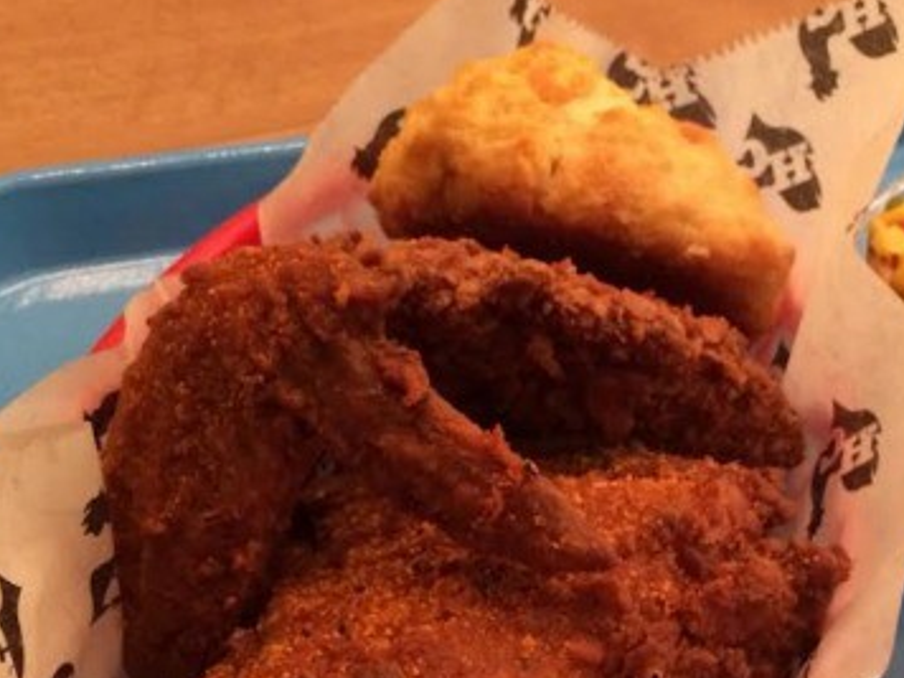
The distance between the lens and the golden brown biscuit at <585, 181> is 453 millimetres.
A ruler laid along the golden brown biscuit at <585, 181> would read about 81 millimetres.
